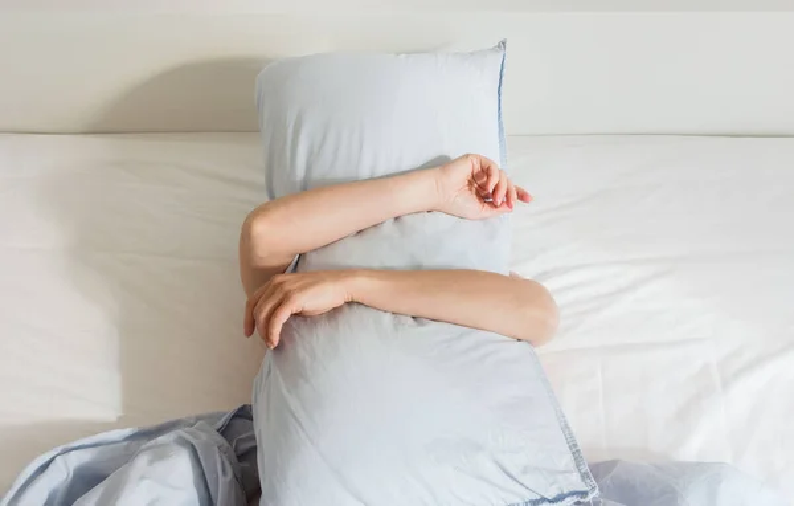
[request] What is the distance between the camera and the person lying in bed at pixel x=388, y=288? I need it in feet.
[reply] The person lying in bed at pixel x=388, y=288 sits about 4.5 feet away.
